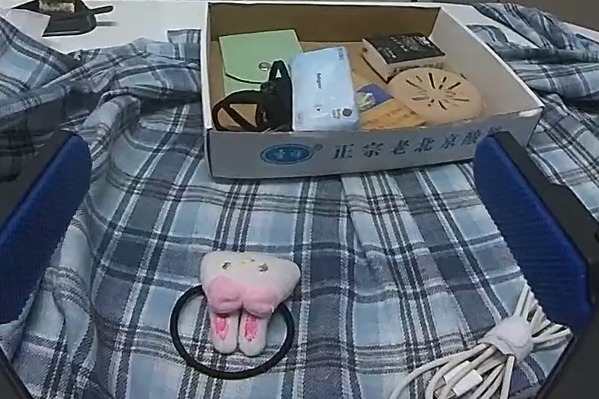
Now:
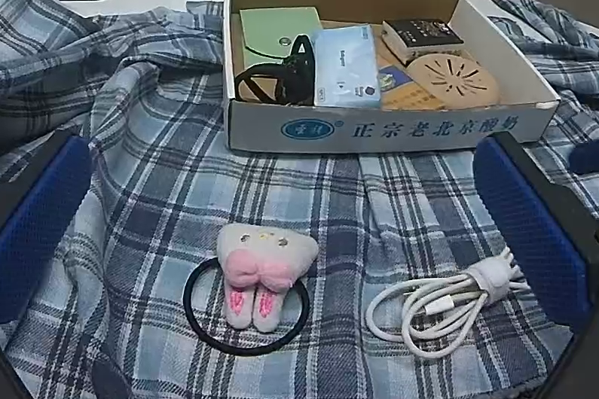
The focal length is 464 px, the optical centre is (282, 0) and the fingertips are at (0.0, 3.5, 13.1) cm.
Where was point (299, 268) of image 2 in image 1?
[280, 293]
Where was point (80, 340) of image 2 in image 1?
[71, 370]
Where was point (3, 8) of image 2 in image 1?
out of view
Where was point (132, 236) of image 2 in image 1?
[118, 267]
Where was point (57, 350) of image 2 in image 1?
[51, 379]
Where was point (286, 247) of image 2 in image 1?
[267, 272]
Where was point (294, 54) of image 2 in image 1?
[271, 80]
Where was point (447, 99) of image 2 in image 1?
[428, 114]
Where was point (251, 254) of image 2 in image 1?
[232, 280]
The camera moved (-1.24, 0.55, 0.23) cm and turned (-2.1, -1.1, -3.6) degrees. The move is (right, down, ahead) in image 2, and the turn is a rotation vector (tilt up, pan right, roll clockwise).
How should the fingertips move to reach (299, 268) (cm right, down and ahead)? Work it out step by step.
Match in image 1: (280, 293)
Lens distortion: too large to triangulate
Depth ≈ 17.9 cm
Right of the camera ≈ 0.7 cm
Down from the camera ≈ 11.8 cm
Offset = (right, down, depth) − fingertips = (0.7, 11.8, 17.9) − (0.0, 3.5, 13.1) = (0.7, 8.3, 4.8) cm
If I closed now, would that point be between the fingertips? no
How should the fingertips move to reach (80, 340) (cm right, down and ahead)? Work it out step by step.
Match in image 1: (71, 370)
Lens distortion: too large to triangulate
Depth ≈ 12.8 cm
Right of the camera ≈ -7.7 cm
Down from the camera ≈ 12.9 cm
Offset = (right, down, depth) − fingertips = (-7.7, 12.9, 12.8) − (0.0, 3.5, 13.1) = (-7.7, 9.4, -0.3) cm
If I closed now, would that point be between the fingertips? no
